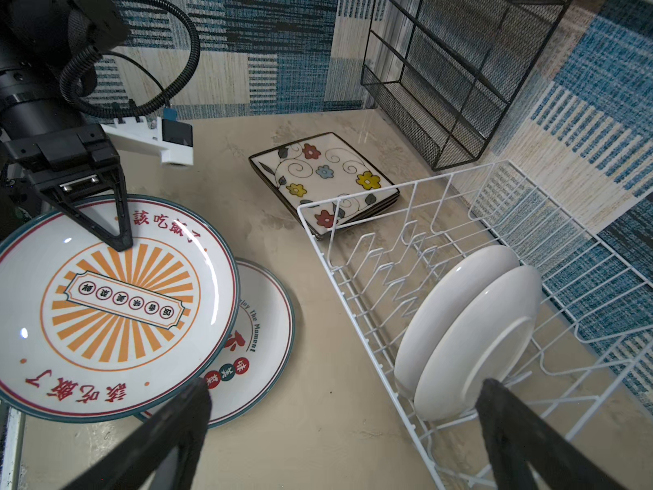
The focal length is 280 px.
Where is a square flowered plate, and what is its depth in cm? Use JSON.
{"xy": [314, 169], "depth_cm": 54.2}
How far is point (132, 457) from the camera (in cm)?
6.3
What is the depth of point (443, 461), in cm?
32.7
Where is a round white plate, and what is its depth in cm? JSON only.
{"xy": [480, 348], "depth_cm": 25.2}
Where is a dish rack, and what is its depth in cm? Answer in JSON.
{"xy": [606, 315], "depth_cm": 46.7}
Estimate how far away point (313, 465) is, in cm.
30.0
